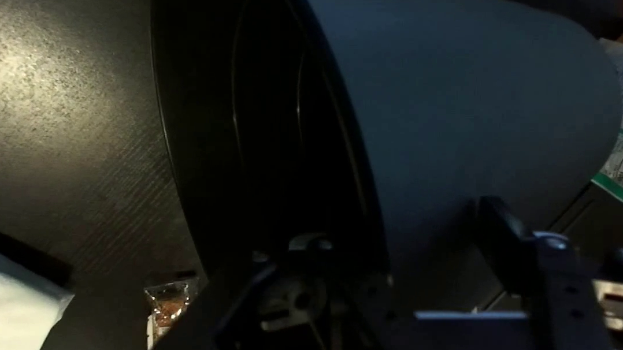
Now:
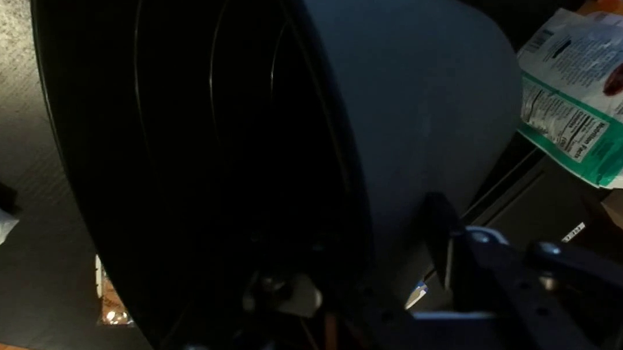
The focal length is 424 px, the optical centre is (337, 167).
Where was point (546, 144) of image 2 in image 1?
[603, 180]
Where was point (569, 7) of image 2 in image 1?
[608, 36]
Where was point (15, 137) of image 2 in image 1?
[70, 213]
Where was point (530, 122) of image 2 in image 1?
hidden
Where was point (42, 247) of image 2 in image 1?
[95, 318]
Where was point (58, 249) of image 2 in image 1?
[110, 318]
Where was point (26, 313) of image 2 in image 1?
out of view
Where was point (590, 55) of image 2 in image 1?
out of view
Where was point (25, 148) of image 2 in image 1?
[79, 223]
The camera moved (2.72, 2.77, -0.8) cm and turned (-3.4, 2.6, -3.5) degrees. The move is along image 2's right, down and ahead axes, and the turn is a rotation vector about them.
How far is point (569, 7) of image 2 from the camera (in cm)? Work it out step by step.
Match in image 1: (608, 36)
Lens distortion: small
Corrected for the turn = (608, 36) rotated by (3.4, -2.6, 3.5) degrees = (595, 28)
Parallax in x = 595 − 569 = 26 px
Pixels from centre = 595 − 337 = 258 px
Depth = (focal length × move right − pixels from centre × move ahead) / parallax = (424 × 2.72 − 258 × (-0.8)) / 26 = (1153.28 − (-206.4)) / 26 = 1359.68 / 26 = 52.3 cm
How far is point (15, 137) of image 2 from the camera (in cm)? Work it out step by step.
Match in image 1: (70, 213)
Lens distortion: small
Corrected for the turn = (70, 213) rotated by (3.4, -2.6, 3.5) degrees = (42, 171)
Parallax in y = 171 − 137 = 34 px
Pixels from centre = 171 − 167 = 4 px
Depth = (focal length × move down − pixels from centre × move ahead) / parallax = (424 × 2.77 − 4 × (-0.8)) / 34 = (1174.48 − (-3.2)) / 34 = 1177.68 / 34 = 34.6 cm
